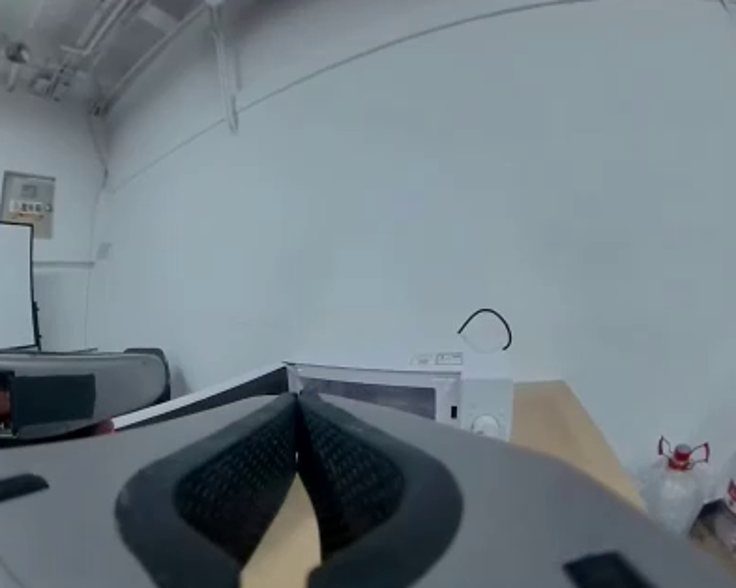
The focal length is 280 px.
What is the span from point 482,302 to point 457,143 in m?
0.521

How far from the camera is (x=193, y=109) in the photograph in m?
1.183

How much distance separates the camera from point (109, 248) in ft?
5.195

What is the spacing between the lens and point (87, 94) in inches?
47.86

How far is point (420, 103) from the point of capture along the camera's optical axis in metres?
0.876

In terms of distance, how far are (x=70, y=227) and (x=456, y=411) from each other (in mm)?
2615

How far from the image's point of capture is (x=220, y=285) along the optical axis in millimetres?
1230

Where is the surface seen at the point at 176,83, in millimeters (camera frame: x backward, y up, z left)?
(-1211, 1331, 1165)

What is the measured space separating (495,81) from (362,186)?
1.963 ft

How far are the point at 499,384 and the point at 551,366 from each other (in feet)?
2.076

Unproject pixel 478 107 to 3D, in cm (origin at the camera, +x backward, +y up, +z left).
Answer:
(-82.3, 60.0, -39.8)

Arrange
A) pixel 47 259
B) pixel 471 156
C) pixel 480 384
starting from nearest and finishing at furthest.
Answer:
pixel 480 384
pixel 471 156
pixel 47 259

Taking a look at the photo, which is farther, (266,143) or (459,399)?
(266,143)

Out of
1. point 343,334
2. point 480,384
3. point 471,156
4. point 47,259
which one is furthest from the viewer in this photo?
point 47,259

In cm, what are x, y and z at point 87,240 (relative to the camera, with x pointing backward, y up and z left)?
(-149.3, 34.4, 215.4)

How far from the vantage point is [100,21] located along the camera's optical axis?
2.391ft

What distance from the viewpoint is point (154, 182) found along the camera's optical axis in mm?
1343

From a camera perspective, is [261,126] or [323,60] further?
[261,126]

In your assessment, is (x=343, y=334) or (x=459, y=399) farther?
(x=343, y=334)

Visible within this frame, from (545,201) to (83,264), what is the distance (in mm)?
2797

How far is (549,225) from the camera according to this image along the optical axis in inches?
32.28

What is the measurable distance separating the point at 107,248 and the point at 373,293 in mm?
2117

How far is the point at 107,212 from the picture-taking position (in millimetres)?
1559
